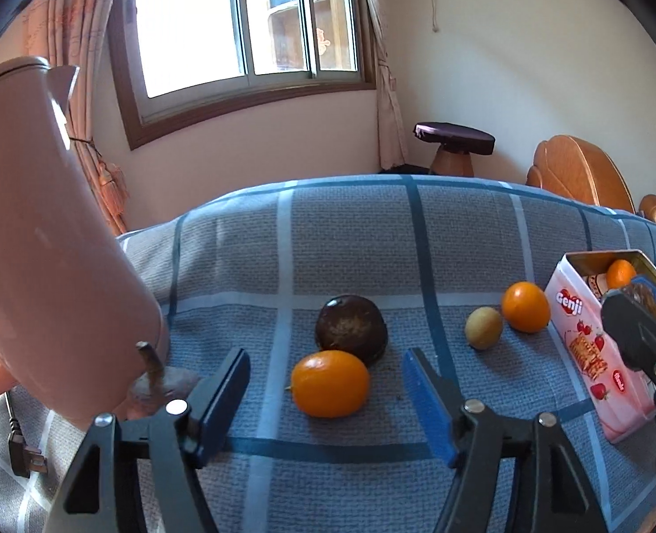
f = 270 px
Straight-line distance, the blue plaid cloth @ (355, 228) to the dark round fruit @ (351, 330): 8.5 centimetres.
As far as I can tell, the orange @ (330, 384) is 12.1 centimetres from the camera.
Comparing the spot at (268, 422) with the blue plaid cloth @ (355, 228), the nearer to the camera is the spot at (268, 422).
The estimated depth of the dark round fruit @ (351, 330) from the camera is 15.0 centimetres.
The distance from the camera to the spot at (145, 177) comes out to 72.1 centimetres.
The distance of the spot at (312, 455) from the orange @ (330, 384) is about 4.0 centimetres.
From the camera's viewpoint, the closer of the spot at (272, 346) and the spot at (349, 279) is the spot at (272, 346).
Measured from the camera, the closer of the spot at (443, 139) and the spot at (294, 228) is the spot at (294, 228).
